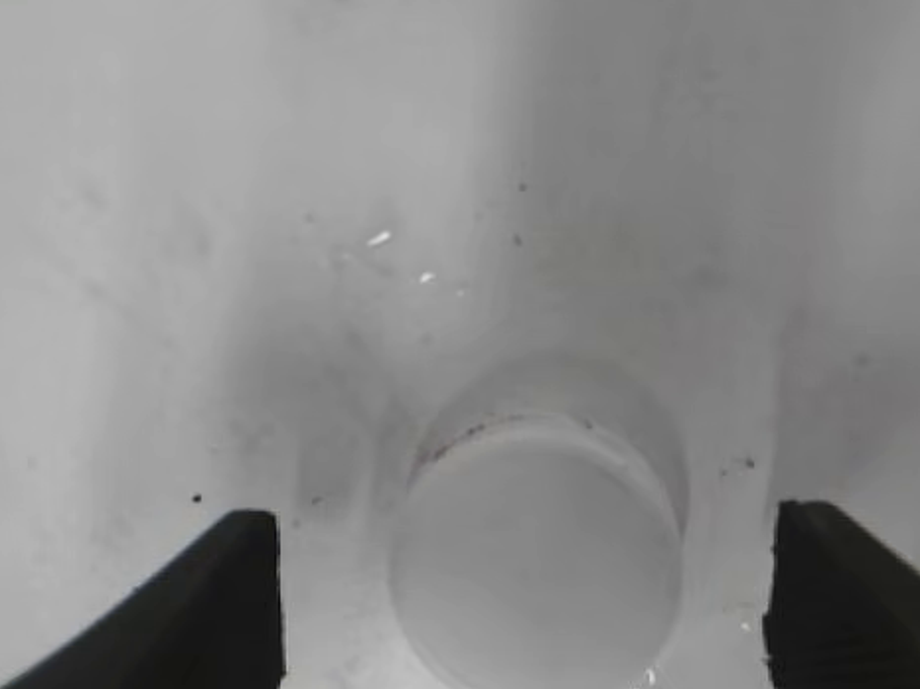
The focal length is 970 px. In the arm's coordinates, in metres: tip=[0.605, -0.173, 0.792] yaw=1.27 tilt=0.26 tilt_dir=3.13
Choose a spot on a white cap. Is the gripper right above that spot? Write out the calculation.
White cap: pixel (534, 561)
Where the gripper would land: (533, 540)
Offset right in the image ≈ 0.000 m
Offset up in the image ≈ -0.003 m
Image right, in the arm's axes = (cos(yaw), sin(yaw)) = (cos(1.27), sin(1.27)) = (0.296, 0.955)
Image up, in the arm's axes = (-sin(yaw), cos(yaw)) = (-0.955, 0.296)
Move = offset right × image right + offset up × image up = 0.000 × (0.296, 0.955) + (-0.003) × (-0.955, 0.296) = (0.003, -0.001) m
Goal = tip + move = (0.605, -0.173) + (0.003, -0.001) = (0.608, -0.174) m
Length of the move = √(0.003² + (-0.001)²) = 0.003 m
Lined up (within 0.02 m)? 0.003 < 0.02, so yes
